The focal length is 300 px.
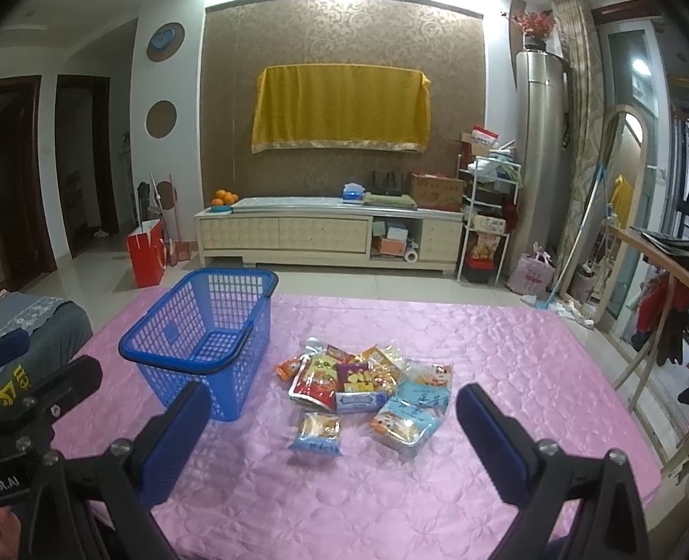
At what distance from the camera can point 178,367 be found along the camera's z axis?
0.275 metres

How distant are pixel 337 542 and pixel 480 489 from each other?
0.185 meters

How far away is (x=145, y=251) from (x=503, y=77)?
8.974 feet

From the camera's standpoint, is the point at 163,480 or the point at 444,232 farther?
the point at 444,232

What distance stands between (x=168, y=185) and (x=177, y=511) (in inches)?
88.90

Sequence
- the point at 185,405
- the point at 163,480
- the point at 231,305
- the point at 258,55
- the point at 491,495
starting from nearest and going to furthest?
the point at 163,480 → the point at 185,405 → the point at 491,495 → the point at 231,305 → the point at 258,55

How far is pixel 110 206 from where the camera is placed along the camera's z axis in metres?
2.623

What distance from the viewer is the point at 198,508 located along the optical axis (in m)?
0.225

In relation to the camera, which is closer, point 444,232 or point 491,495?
point 491,495

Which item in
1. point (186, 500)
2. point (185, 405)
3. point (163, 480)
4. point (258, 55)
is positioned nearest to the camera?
point (163, 480)

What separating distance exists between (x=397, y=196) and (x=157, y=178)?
180.6 cm

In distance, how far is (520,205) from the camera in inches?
65.07

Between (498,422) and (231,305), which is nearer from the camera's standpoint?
(498,422)

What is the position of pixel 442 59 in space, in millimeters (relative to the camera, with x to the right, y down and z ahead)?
(696, -1563, 1551)

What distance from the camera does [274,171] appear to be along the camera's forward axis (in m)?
1.939

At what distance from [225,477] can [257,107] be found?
197.7 centimetres

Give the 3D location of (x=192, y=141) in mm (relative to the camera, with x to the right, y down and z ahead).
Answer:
(-1103, -1041, 1783)

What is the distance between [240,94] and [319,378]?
2058 mm

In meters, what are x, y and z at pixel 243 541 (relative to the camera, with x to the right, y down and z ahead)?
(-0.103, 0.270, 0.201)

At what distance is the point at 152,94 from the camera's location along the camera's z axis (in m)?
1.575

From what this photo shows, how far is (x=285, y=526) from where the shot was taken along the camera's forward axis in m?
0.226

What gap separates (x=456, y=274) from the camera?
1880 mm

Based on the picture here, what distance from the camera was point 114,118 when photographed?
7.283 feet
